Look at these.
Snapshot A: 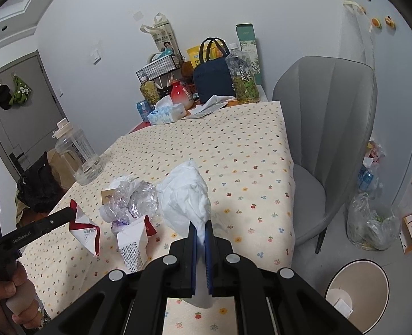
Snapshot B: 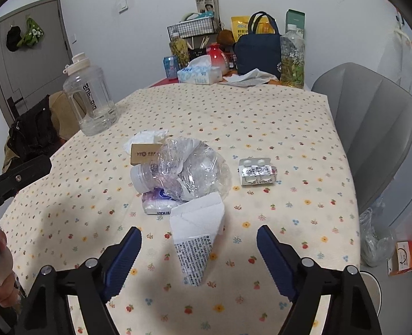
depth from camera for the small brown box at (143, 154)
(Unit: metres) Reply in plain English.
The small brown box at (143, 154) sits 0.201 metres from the camera.
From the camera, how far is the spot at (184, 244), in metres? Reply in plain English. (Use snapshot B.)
Measured from the camera, the spot at (184, 244) is 0.126 metres away.
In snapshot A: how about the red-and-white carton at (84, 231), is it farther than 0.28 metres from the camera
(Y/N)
N
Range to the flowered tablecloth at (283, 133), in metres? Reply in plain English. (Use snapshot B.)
The distance from the camera to the flowered tablecloth at (283, 133) is 0.290 metres.
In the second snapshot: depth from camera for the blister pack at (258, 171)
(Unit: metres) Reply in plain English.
The range from the camera to the blister pack at (258, 171) is 0.195 metres.
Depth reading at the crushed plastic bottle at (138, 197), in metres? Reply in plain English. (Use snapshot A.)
The camera sees the crushed plastic bottle at (138, 197) at a depth of 0.261 metres.
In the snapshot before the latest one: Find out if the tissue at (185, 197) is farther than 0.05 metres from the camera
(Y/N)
Y
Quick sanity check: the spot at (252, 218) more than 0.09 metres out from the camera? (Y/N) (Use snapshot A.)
Y
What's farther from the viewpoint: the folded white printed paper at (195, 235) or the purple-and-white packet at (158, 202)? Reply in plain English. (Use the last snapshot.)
Comparing the purple-and-white packet at (158, 202) and the folded white printed paper at (195, 235), the more distant object is the purple-and-white packet.
